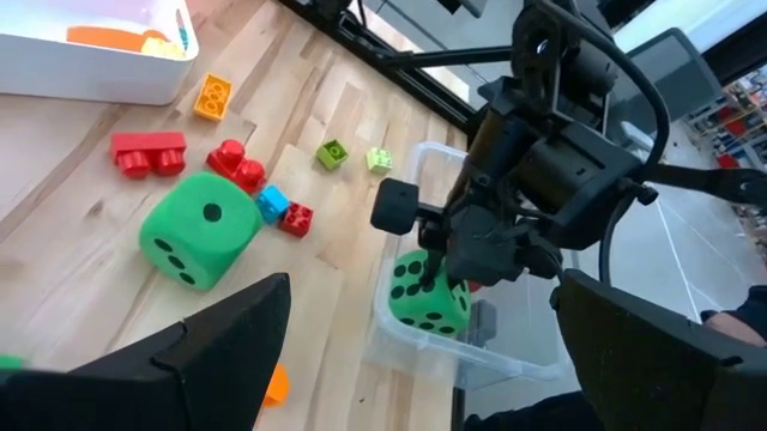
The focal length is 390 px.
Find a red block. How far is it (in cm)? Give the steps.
Position in the image: (241, 169)
Edge pixels: (218, 148), (258, 188)
Apparent size = sqrt((258 - 218)^2 + (188 - 148)^2) = 57 px
Physical size: about 6.1 cm
Depth = focal length * physical size / apparent size = 390 * 6.1 / 57 = 41.7 cm
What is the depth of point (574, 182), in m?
0.264
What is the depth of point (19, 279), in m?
0.306
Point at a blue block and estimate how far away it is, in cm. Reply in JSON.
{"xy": [272, 202], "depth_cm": 43.4}
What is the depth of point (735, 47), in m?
3.303
